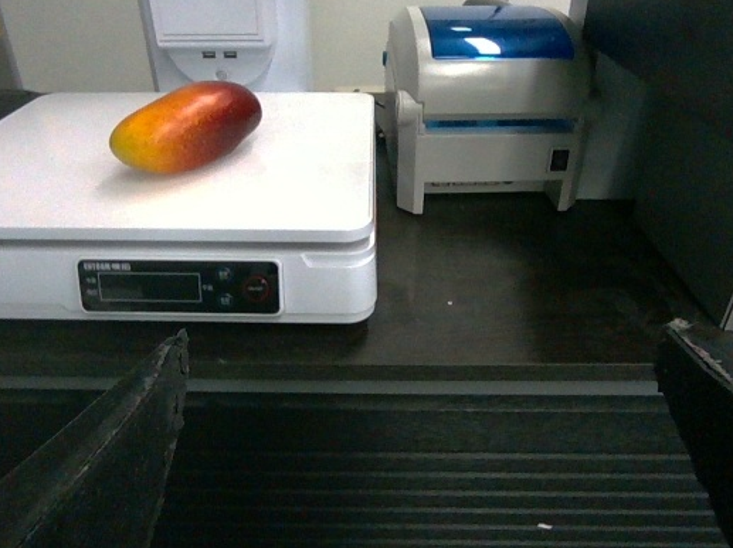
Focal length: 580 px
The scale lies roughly 38.0 cm from the fingertips.
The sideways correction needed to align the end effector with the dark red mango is 13.9 cm left.
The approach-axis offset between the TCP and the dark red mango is 30.8 cm.
